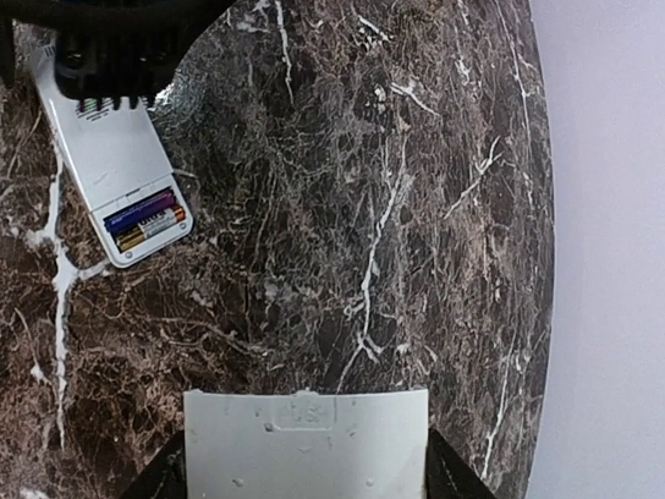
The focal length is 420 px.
Is the surface at 131,482 less than 2 inches from the camera? Write 1 for yes and 0 for no.
0
Is the surface at 340,163 less than 7 inches from the camera? Write 1 for yes and 0 for no.
0
Is the surface at 135,201 less than 4 inches from the camera? Write 1 for yes and 0 for no.
0
